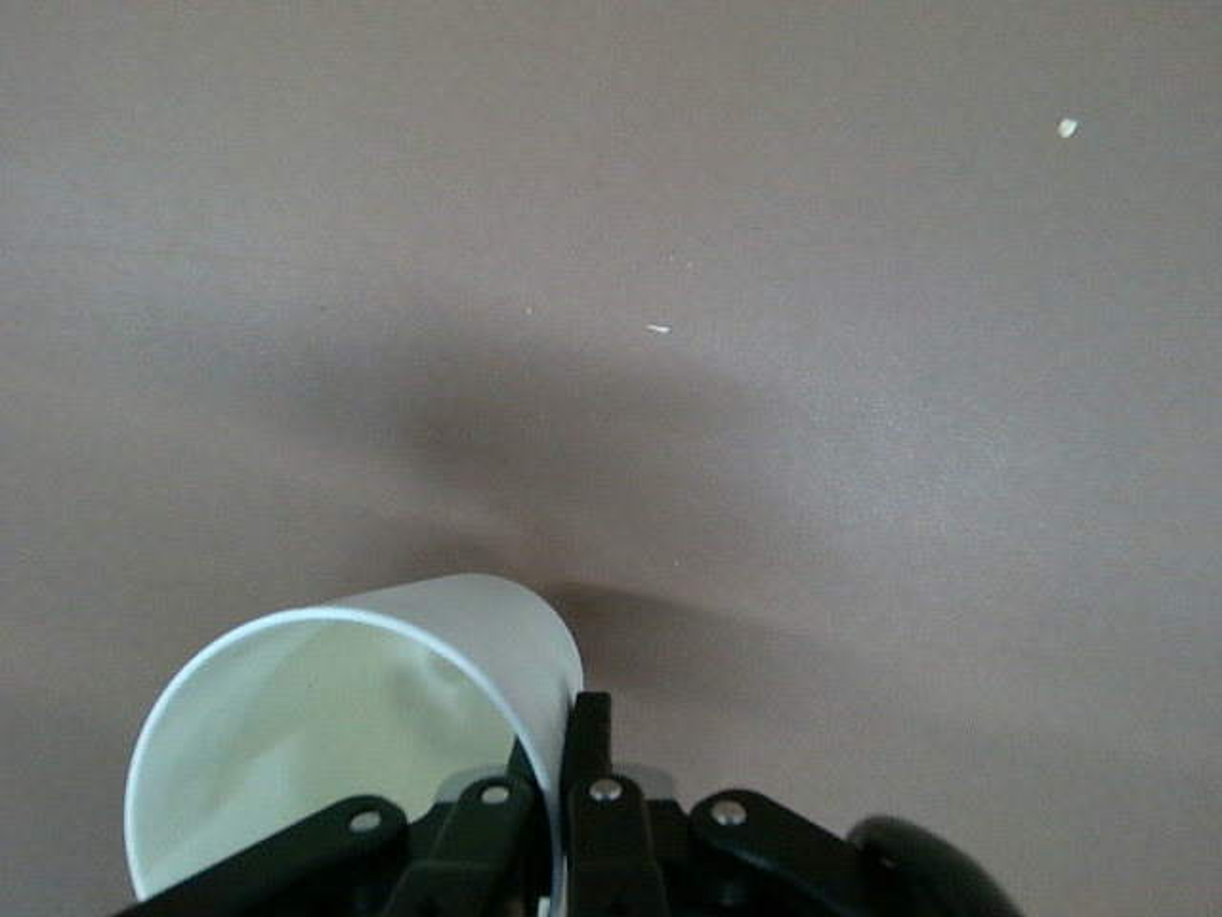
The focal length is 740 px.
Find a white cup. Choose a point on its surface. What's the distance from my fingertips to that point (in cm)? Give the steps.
Where the fingertips would meet: pixel (567, 730), depth ≈ 16.4 cm
White cup: pixel (388, 692), depth ≈ 19.6 cm
Forward = object depth - fingertip depth = 19.6 - 16.4 = 3.2 cm
Right of the fingertips ≈ -5.0 cm
Down from the fingertips ≈ 0.2 cm
Total distance = sqrt(forward^2 + right^2 + down^2) = sqrt(3.2^2 + (-5.0)^2 + 0.2^2) = 5.9 cm
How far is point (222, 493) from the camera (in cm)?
23.2
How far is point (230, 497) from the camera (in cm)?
23.2
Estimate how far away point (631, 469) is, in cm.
22.0
